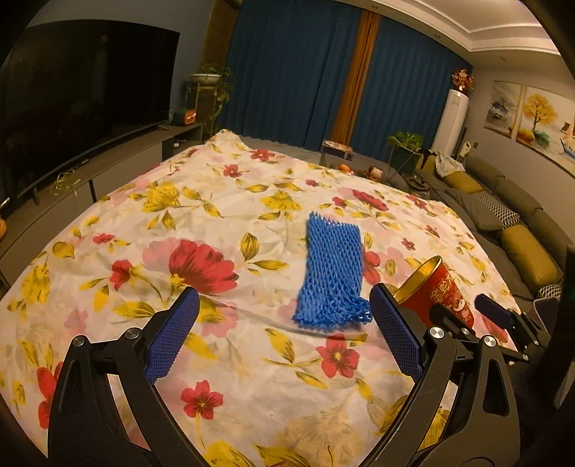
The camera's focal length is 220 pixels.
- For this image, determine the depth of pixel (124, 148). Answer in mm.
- Estimated at 1057 millimeters.
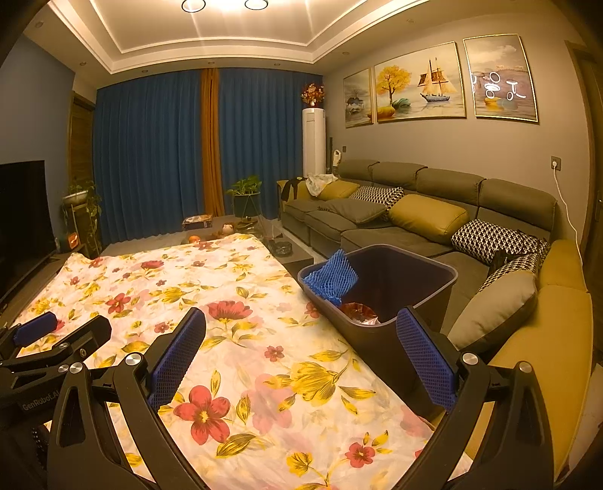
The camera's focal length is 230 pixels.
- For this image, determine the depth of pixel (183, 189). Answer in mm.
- Estimated at 2918 millimeters.
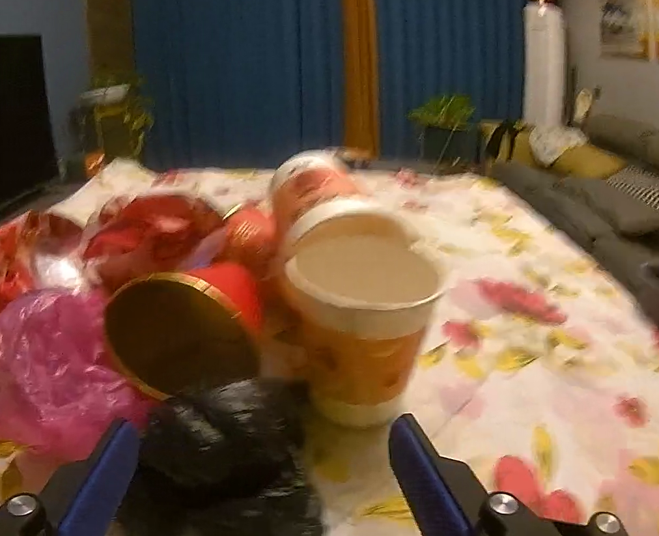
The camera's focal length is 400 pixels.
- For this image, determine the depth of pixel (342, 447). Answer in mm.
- Estimated at 178 millimeters.
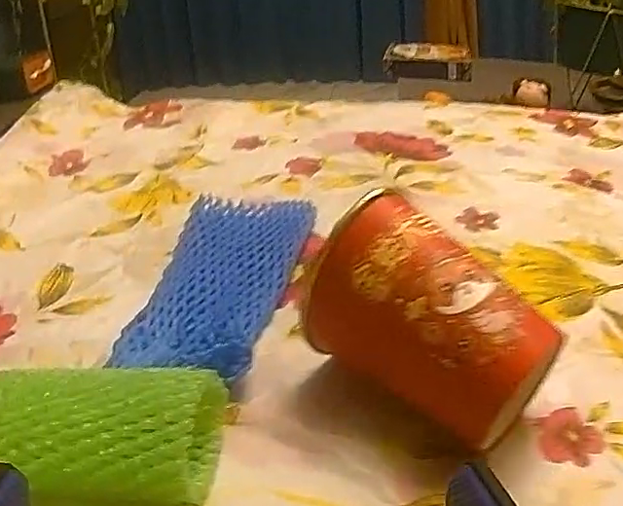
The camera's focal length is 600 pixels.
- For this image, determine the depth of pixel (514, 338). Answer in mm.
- Estimated at 184 millimeters.
